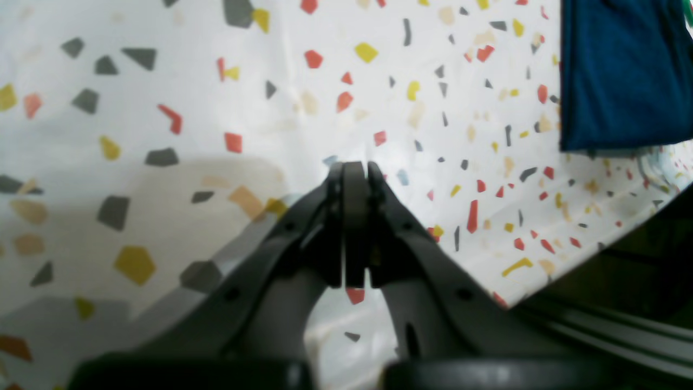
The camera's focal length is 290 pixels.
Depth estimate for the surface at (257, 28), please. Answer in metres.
0.128
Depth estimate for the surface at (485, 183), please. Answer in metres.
0.194
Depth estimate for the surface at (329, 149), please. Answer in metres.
0.145
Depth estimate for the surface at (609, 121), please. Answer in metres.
0.233
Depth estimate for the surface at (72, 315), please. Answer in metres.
0.102
